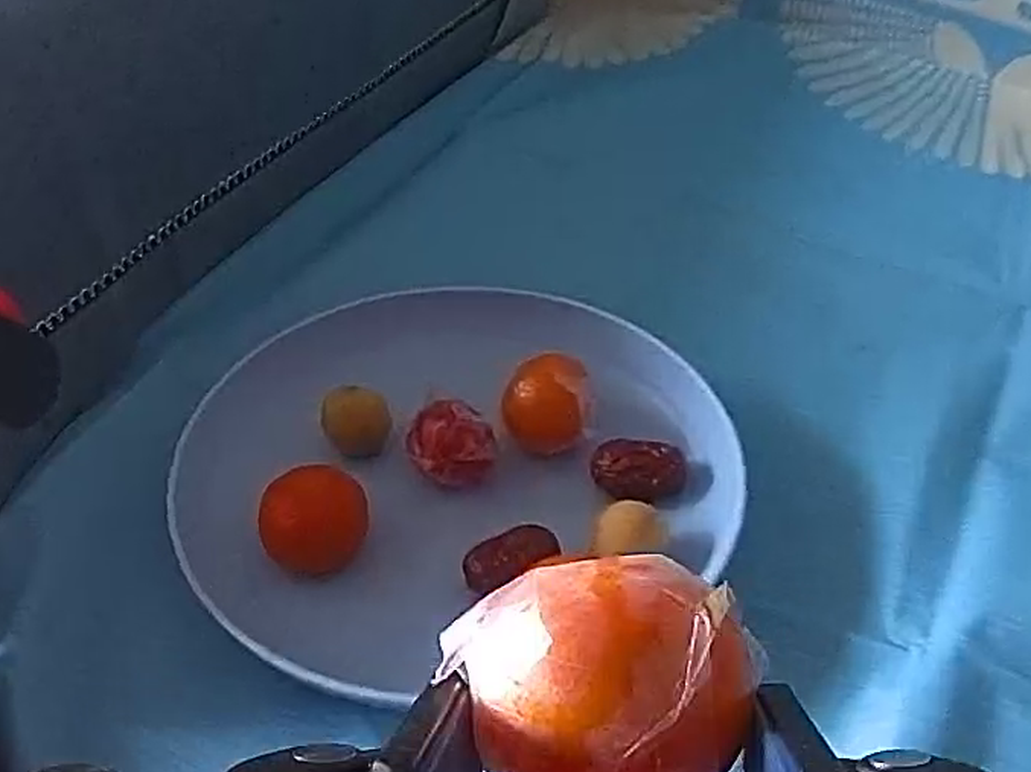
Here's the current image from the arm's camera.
Input: What depth does the camera see the orange fruit near (316, 513) at? In centimeters, please. Format: JSON
Output: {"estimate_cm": 37.0}
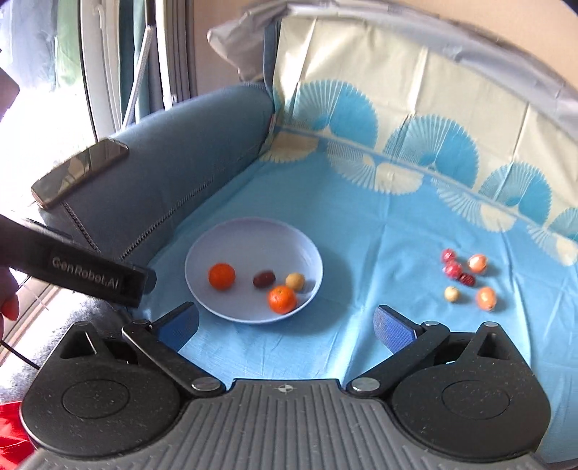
Input: What depth does the camera see the tan round fruit near (296, 281) at? In centimeters, please. Format: JSON
Output: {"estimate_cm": 37.3}
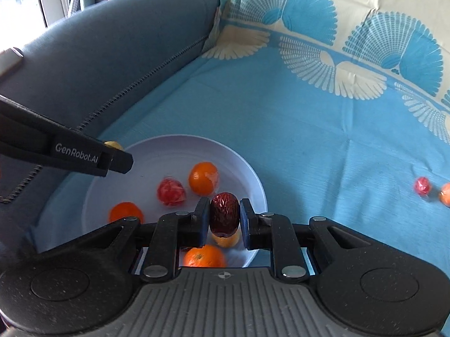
Input: What depth does the camera see the small red fruit near (170, 189) at? In centimeters, please. Format: JSON
Output: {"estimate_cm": 24.4}
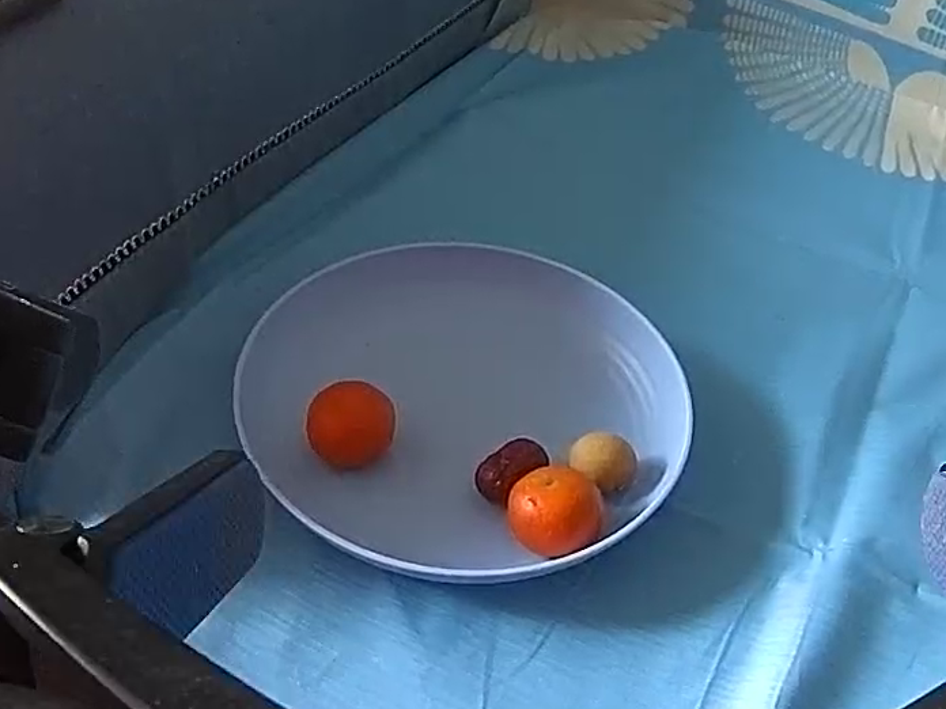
Input: What depth does the camera see the orange fruit near (553, 508) at? In centimeters, please. Format: JSON
Output: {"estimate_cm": 38.3}
